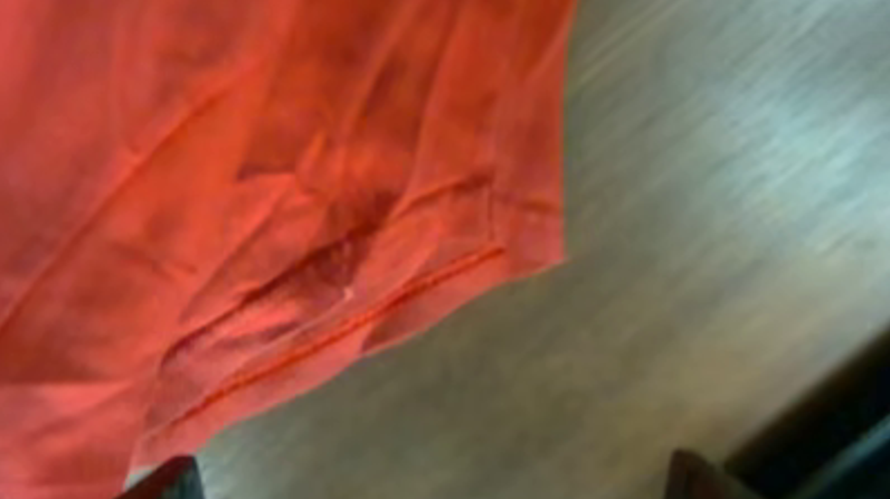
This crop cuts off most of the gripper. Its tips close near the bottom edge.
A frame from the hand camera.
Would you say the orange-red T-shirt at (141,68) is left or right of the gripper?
left

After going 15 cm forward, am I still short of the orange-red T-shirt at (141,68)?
no

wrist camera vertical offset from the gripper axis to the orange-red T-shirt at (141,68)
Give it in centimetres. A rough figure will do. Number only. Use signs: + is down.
-4

